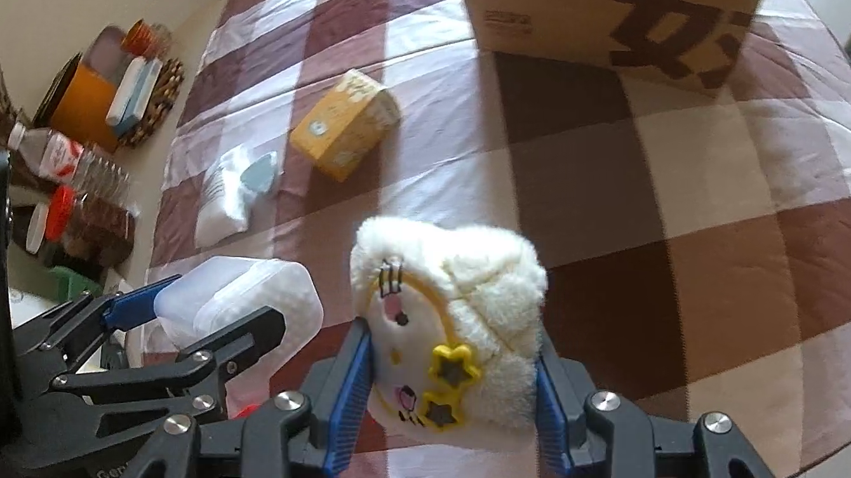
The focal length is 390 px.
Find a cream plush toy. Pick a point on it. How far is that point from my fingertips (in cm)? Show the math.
Where the fingertips would meet: pixel (453, 329), depth ≈ 12.9 cm
Cream plush toy: pixel (453, 322), depth ≈ 8.9 cm
Forward = object depth - fingertip depth = 8.9 - 12.9 = -4.0 cm
Right of the fingertips ≈ 0.0 cm
Down from the fingertips ≈ -1.3 cm
Distance = √(forward² + right² + down²) = √((-4.0)² + 0.0² + (-1.3)²) = 4.2 cm
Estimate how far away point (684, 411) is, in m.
0.203
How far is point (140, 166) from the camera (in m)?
0.425
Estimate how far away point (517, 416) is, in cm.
9.0
